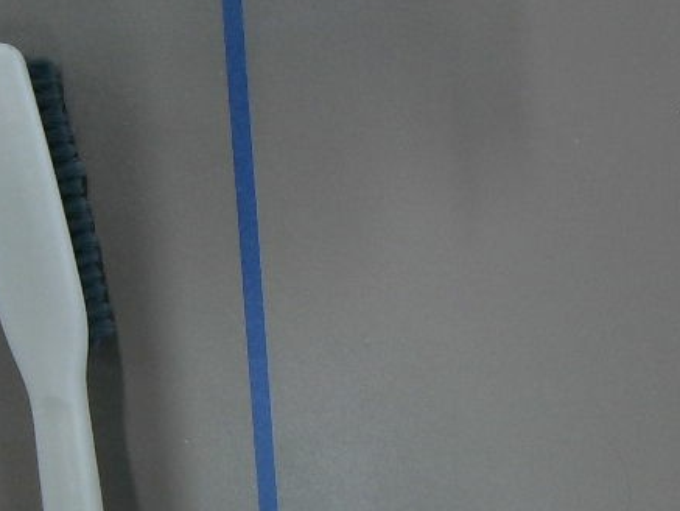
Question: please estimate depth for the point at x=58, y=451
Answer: 12.5 in

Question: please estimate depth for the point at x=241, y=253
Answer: 14.7 in

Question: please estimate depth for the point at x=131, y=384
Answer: 14.9 in

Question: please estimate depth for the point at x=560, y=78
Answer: 14.6 in

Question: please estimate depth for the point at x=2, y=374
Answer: 14.8 in

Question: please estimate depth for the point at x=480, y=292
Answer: 14.9 in

